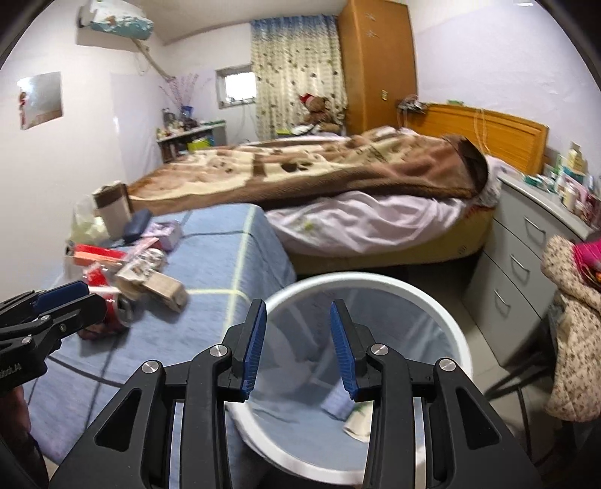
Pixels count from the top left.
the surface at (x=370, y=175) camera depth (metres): 0.657
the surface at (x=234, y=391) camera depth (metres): 0.064
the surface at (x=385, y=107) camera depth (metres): 1.622
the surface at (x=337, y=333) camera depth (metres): 0.097
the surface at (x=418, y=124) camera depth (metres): 1.485
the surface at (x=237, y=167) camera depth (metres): 1.021
